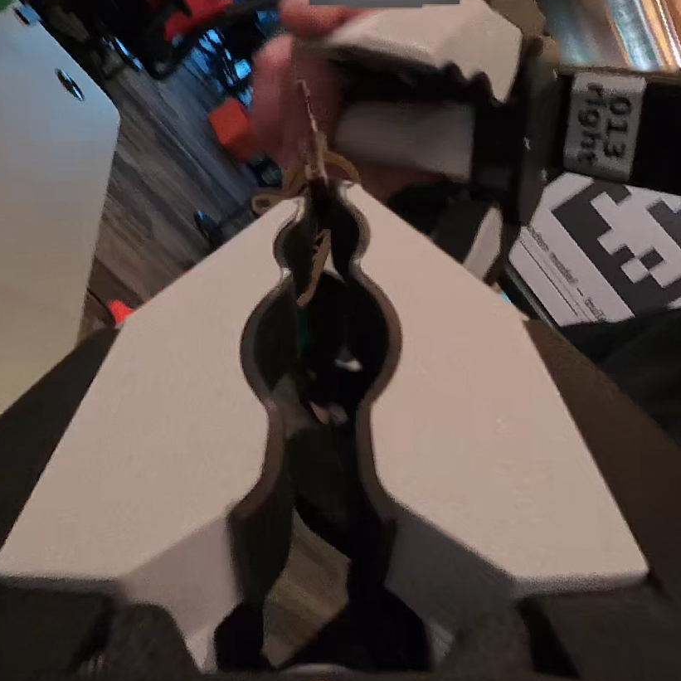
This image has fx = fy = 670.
What depth would a depth sensor at the camera report for the surface at (565, 380)?
Answer:
About 8.7 cm.
Camera-to-surface at (389, 545) range?
Answer:
About 7.3 cm.
If I'm looking through this camera, how far away is the surface at (556, 485)?
Answer:
About 7.5 cm.
Find the distance between the surface at (448, 626) and the camera.
Answer:
About 7.5 cm.
